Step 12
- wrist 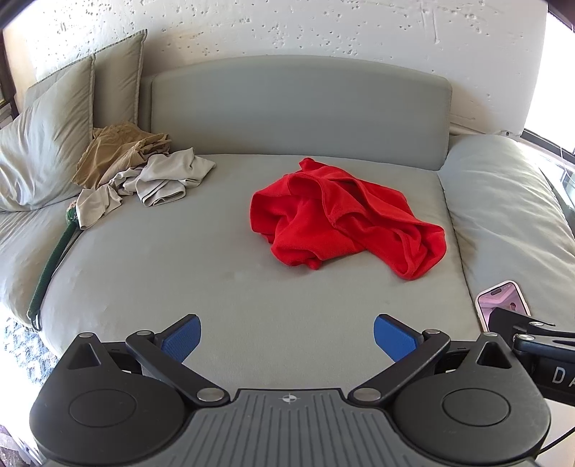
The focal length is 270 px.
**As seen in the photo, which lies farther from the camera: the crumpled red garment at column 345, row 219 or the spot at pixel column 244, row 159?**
spot at pixel column 244, row 159

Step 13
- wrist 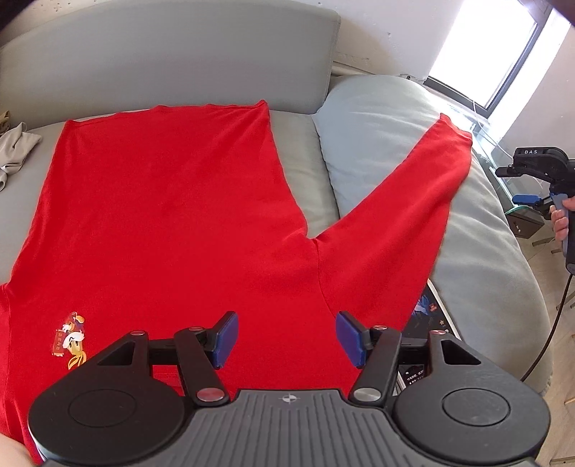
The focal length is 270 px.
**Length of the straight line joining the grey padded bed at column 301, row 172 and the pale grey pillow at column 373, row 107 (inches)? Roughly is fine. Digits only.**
8

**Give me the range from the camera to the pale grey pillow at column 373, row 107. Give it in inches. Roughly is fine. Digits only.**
17

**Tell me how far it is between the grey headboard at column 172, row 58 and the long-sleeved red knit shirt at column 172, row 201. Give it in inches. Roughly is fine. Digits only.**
13

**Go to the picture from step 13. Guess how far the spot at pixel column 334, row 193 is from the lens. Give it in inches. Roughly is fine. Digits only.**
15

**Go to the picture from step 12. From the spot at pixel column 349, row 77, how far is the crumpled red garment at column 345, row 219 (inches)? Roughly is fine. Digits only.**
16

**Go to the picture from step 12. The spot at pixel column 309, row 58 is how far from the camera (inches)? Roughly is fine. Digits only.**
22

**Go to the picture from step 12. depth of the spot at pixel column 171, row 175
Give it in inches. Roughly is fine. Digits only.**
21

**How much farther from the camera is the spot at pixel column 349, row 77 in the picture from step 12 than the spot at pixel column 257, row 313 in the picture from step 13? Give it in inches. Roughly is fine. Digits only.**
12

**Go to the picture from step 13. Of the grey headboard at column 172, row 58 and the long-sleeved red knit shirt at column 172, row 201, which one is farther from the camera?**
grey headboard

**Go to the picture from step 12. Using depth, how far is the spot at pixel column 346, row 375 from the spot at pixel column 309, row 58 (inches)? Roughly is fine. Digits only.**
27

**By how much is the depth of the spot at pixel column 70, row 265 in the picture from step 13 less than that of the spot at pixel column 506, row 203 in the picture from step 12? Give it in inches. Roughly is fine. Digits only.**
7

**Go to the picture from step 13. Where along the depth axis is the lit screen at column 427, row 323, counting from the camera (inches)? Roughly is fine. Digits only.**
10

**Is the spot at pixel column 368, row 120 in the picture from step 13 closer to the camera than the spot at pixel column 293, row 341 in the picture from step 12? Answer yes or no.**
no

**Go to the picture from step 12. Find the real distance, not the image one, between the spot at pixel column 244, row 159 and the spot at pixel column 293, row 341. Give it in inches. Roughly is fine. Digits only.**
19

